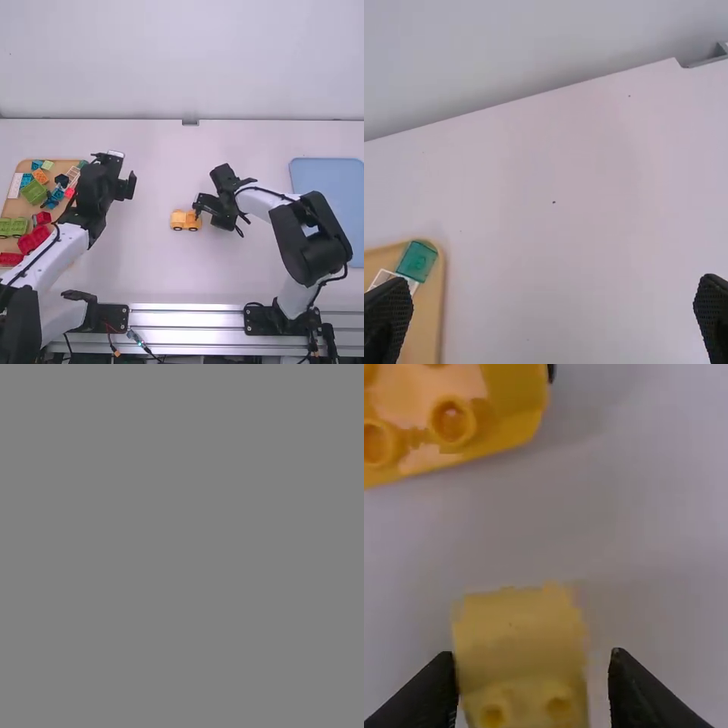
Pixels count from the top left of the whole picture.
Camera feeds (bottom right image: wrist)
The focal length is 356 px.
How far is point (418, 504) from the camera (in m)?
0.093
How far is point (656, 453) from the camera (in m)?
0.092
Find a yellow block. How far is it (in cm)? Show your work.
Location: (522, 645)
Edges: (456, 672), (585, 667)
Size in the image = sqrt((585 - 456)^2 + (672 - 667)^2) = 129 px
Actual size: about 3.1 cm
Depth = focal length * actual size / size in the image = 356 * 3.1 / 129 = 8.6 cm
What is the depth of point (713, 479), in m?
0.094
